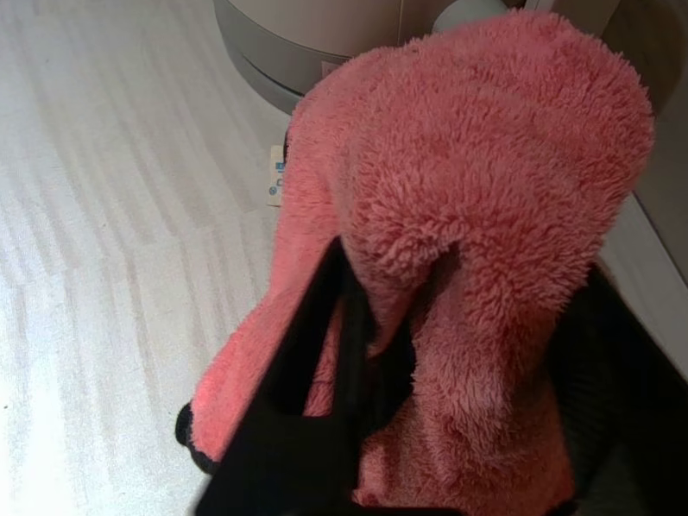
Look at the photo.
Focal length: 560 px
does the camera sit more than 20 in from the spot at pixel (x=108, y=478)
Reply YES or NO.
NO

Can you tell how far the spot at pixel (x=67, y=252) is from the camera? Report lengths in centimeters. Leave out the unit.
24.7

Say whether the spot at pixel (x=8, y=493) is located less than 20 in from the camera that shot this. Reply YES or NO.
YES

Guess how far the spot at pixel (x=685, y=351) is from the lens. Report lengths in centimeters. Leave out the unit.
22.0

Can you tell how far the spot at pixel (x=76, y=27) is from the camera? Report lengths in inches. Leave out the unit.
11.6

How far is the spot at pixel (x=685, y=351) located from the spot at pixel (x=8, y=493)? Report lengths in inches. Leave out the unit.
10.6

